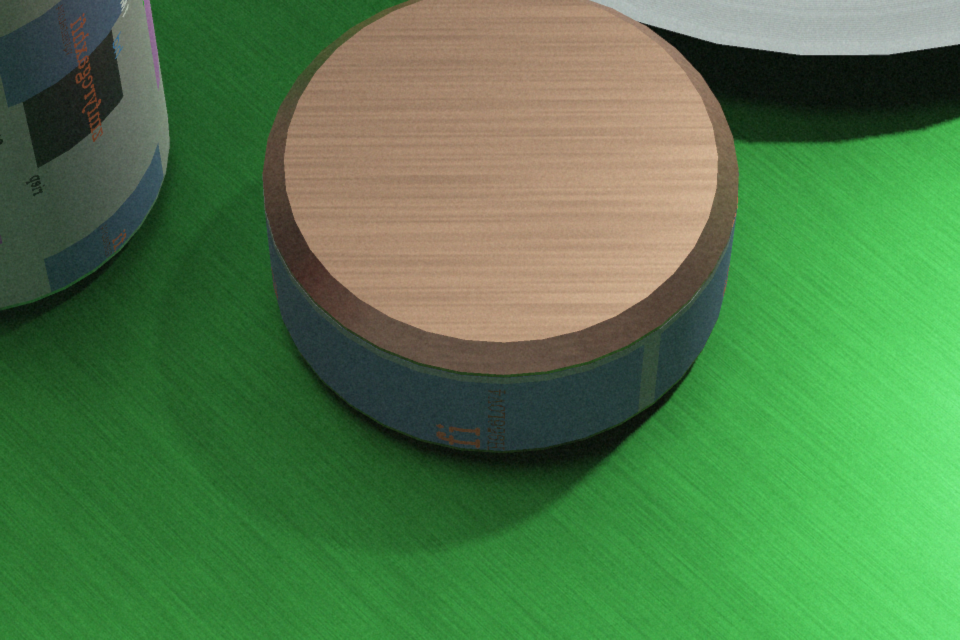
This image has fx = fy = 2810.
(1) What's the depth to pixel (108, 43)?
Solution: Around 0.48 metres
(2) Quick check: how far is pixel (458, 92) from the can near (500, 219)?
Solution: Around 0.03 metres
(3) Based on this photo, what's the distance between pixel (165, 58) and pixel (108, 43)?
Solution: Around 0.07 metres
(4) Give the depth of pixel (589, 410) relative to the camera.
Solution: Around 0.49 metres
